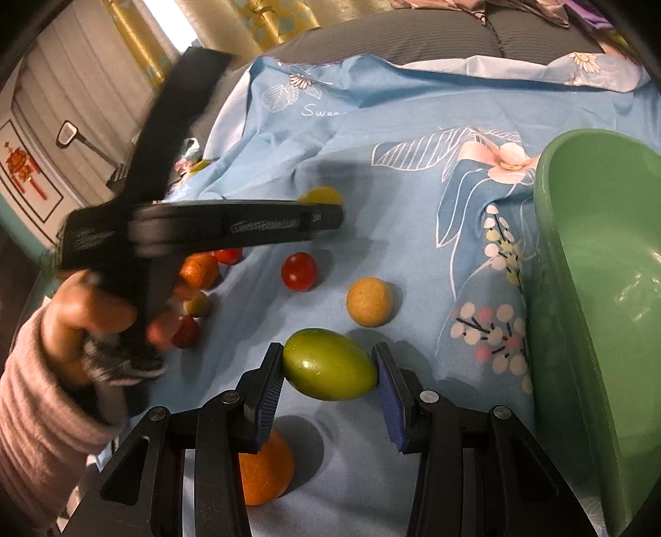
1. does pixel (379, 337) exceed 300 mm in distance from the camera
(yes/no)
No.
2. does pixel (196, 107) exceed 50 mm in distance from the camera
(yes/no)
Yes.
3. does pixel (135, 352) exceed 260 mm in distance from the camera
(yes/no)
No.
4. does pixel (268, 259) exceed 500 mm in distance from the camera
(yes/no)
No.
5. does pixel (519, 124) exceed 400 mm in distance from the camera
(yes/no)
No.
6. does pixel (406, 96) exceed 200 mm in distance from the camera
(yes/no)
Yes.
